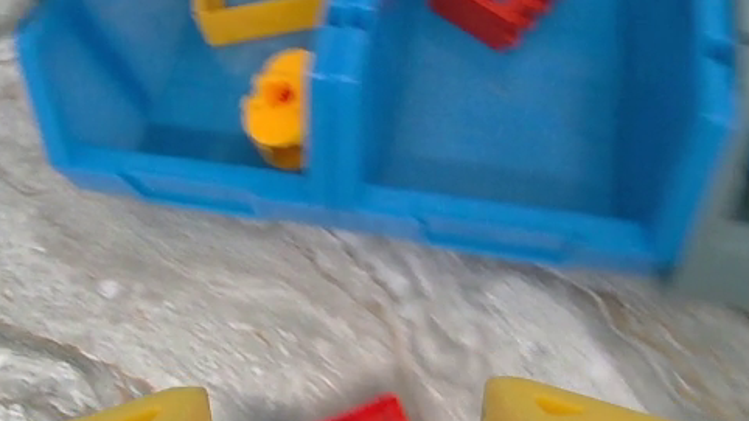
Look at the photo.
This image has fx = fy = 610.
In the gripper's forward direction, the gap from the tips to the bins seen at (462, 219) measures 171 millimetres.
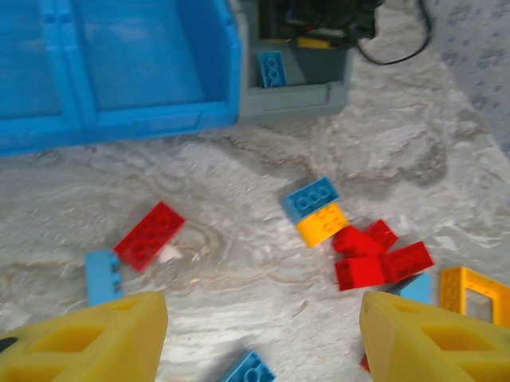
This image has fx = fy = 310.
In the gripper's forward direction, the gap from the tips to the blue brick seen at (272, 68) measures 375 millimetres.
